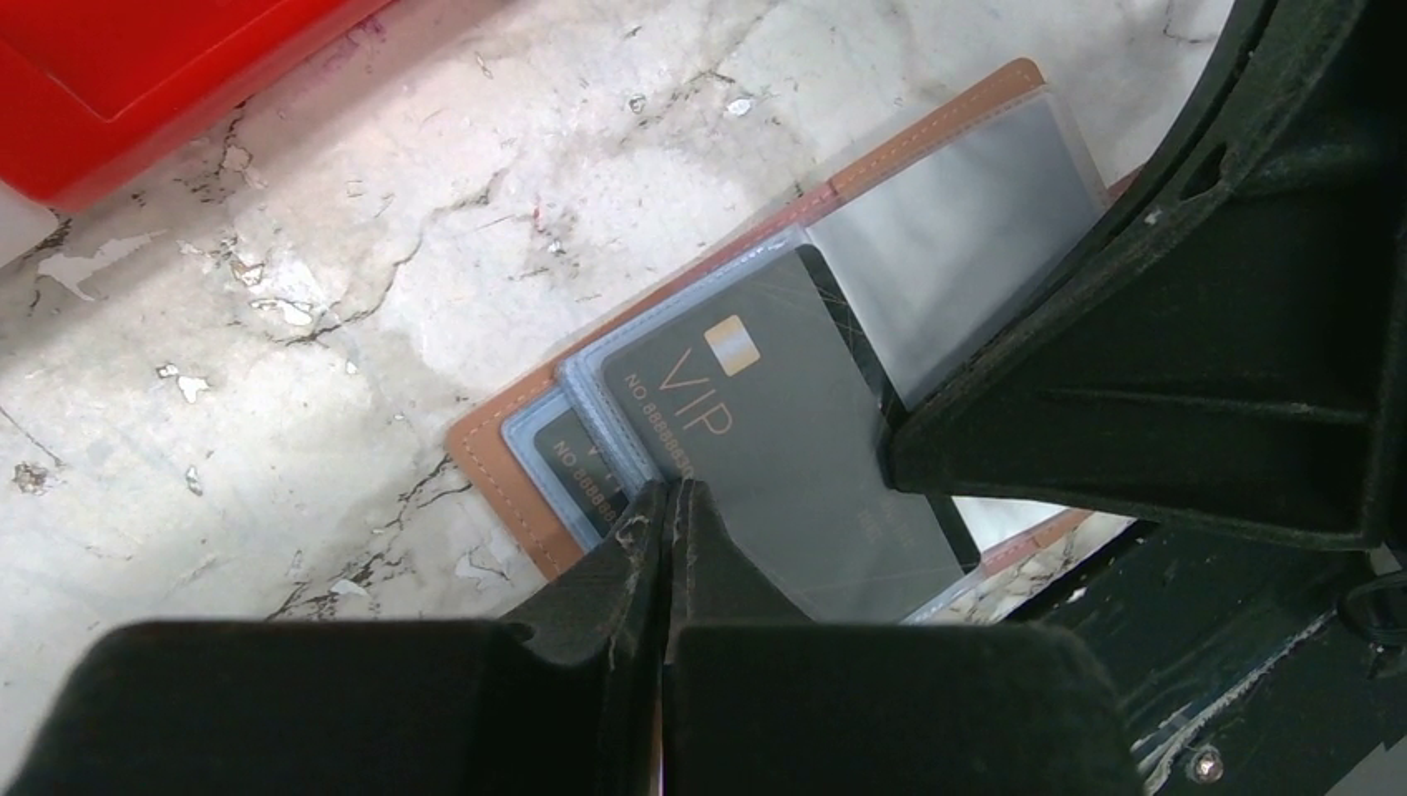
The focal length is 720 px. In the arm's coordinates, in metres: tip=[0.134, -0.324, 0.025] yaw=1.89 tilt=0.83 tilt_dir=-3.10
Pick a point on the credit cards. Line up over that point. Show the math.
Credit cards: pixel (780, 431)
Spot straight below the gripper: (657, 483)
Error right in the picture ≈ 0.027 m
Error up in the picture ≈ 0.011 m
Picture right, in the arm's axes = (cos(yaw), sin(yaw)) = (cos(1.89), sin(1.89)) = (-0.314, 0.949)
Picture up, in the arm's axes = (-sin(yaw), cos(yaw)) = (-0.949, -0.314)
Move = error right × picture right + error up × picture up = 0.027 × (-0.314, 0.949) + 0.011 × (-0.949, -0.314) = (-0.019, 0.022) m
New position = tip + move = (0.134, -0.324) + (-0.019, 0.022) = (0.115, -0.302) m
Length of the move = √((-0.019)² + 0.022²) = 0.029 m
Lined up before moving (within 0.02 m)? 0.029 ≥ 0.02, so no
